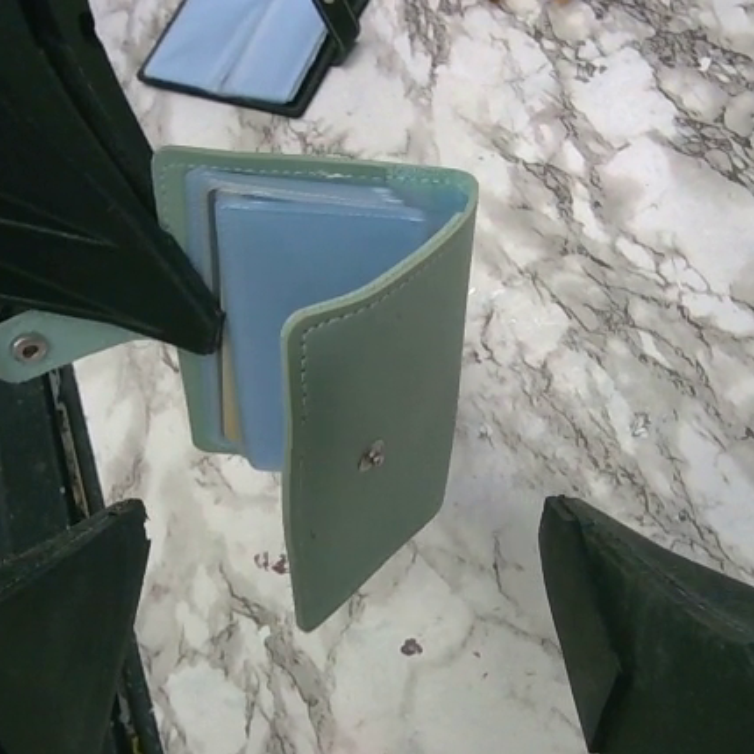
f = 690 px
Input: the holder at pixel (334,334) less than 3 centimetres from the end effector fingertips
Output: Nope.
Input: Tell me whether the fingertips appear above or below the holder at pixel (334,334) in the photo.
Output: Below.
